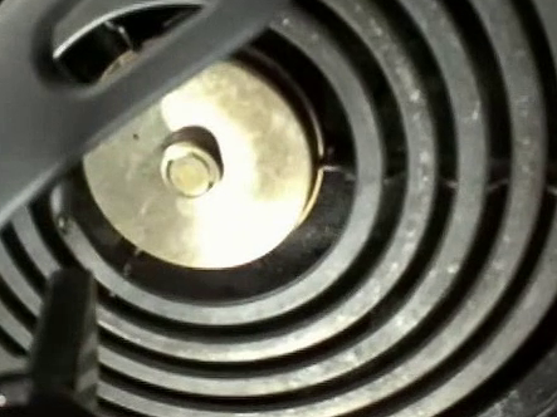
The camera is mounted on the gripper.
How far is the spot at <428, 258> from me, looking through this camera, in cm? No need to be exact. 24 cm
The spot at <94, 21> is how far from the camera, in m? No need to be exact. 0.22 m
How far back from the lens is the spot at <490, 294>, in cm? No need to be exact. 24 cm
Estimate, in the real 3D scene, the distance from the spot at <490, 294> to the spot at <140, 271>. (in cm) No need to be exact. 9 cm
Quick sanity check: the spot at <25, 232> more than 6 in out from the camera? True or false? true
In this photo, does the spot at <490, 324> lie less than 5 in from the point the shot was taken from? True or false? false
